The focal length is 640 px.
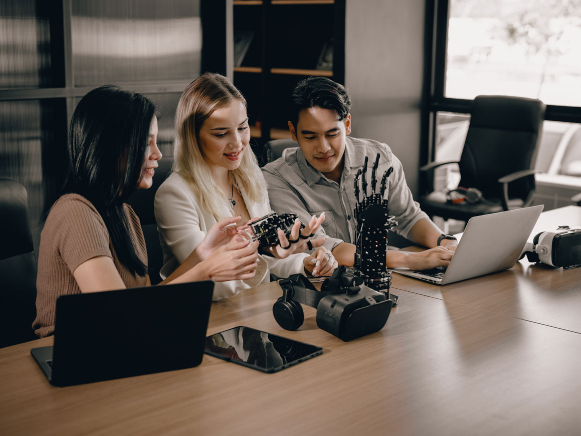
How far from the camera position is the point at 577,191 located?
13.4 feet

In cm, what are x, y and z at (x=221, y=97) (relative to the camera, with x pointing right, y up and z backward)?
(-21, 38, -198)

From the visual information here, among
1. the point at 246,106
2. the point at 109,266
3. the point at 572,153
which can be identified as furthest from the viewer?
the point at 572,153

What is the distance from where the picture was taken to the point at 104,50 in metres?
2.76

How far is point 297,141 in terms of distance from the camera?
2.37m

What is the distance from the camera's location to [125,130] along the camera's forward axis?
1508mm

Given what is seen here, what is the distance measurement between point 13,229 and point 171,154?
58.3 inches

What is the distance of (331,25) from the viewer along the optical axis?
454 centimetres

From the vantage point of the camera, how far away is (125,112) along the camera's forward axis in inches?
59.5

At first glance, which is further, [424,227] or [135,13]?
[135,13]

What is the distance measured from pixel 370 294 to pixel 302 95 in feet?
3.28

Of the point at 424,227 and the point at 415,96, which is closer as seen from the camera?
the point at 424,227

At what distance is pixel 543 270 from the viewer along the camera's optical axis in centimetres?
199

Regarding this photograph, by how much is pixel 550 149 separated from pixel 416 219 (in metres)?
2.21

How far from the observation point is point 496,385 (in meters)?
1.22

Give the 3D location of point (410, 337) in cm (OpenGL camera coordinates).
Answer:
(27, -27, -146)

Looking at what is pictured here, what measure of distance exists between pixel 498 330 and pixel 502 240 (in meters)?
0.44

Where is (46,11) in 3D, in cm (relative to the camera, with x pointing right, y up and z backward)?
(-98, 83, -257)

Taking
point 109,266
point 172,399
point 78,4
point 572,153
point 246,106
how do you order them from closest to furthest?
1. point 172,399
2. point 109,266
3. point 246,106
4. point 78,4
5. point 572,153

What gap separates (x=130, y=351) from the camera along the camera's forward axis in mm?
1215

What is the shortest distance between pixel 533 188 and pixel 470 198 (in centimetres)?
39

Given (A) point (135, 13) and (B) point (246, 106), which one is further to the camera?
(A) point (135, 13)

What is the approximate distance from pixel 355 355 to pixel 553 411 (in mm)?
397
